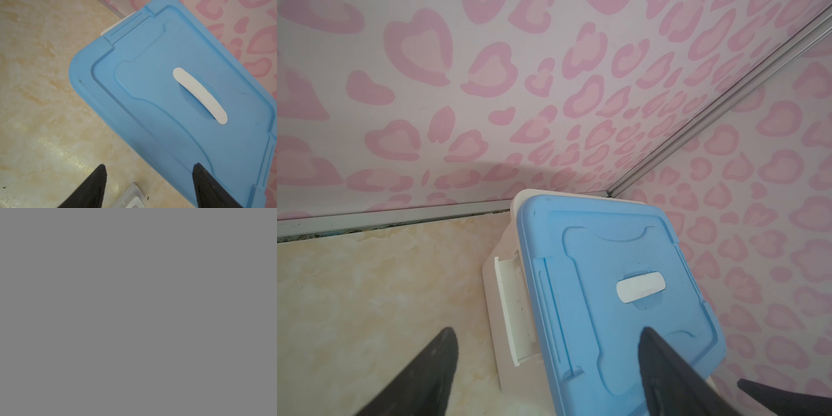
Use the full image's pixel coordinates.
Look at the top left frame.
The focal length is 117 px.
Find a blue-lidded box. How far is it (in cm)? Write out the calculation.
Pixel: (145, 89)
Endpoints: (109, 27), (265, 188)
Size in the image = sqrt((265 - 109)**2 + (188 - 27)**2) = 224 px
True size ~ 32.7 cm
Distance from the camera = focal length * true size / size in the image = 117 * 32.7 / 224 = 17.1 cm
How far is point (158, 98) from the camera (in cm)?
16.4
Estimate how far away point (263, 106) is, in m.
0.231
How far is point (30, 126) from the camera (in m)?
0.254
